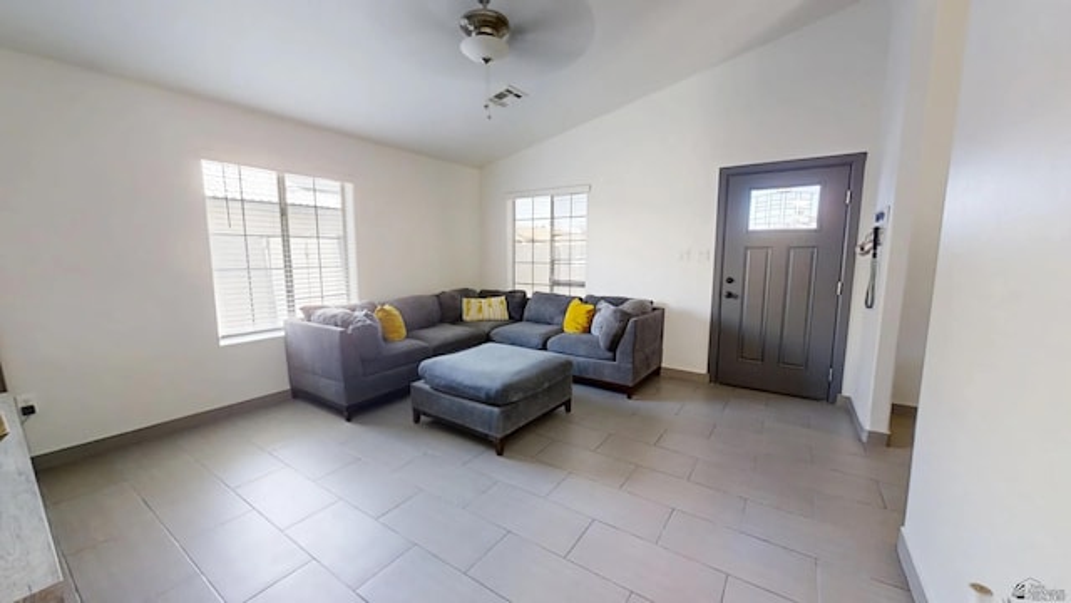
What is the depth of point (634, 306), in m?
3.984
